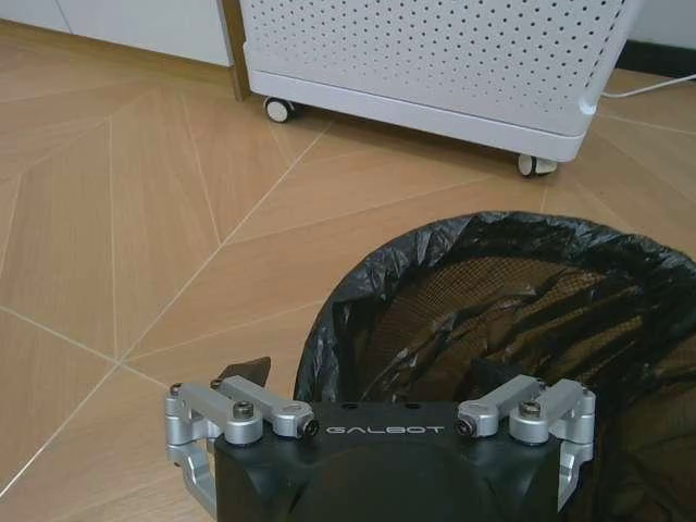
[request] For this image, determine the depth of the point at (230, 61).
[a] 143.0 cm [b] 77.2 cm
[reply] b
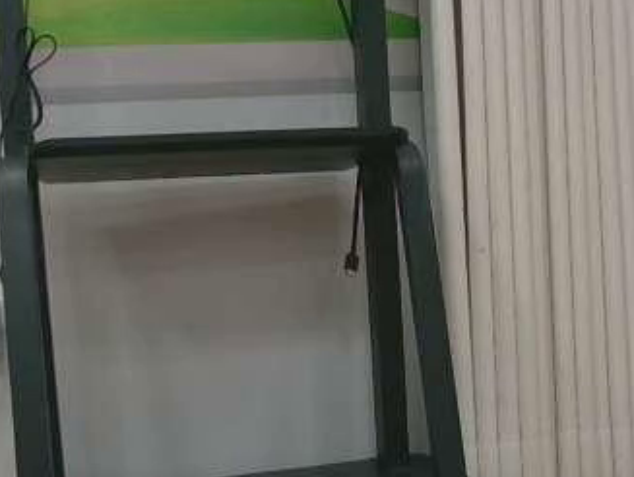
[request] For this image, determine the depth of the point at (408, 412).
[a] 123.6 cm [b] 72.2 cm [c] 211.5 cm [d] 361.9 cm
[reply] a
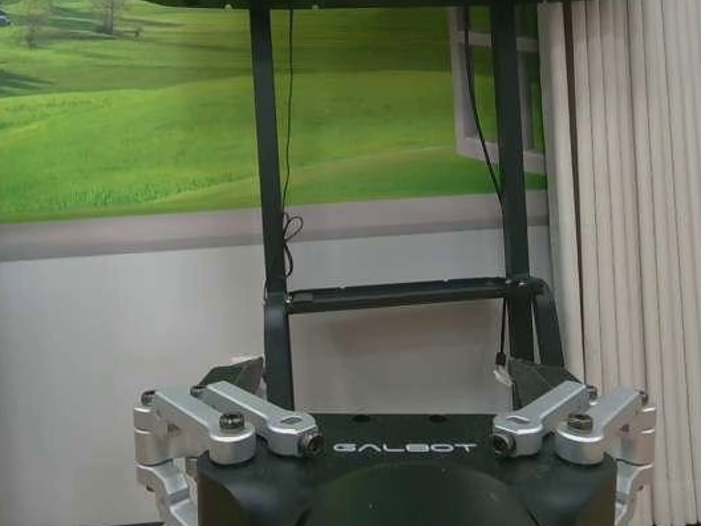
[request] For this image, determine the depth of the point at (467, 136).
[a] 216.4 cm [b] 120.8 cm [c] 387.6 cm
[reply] b
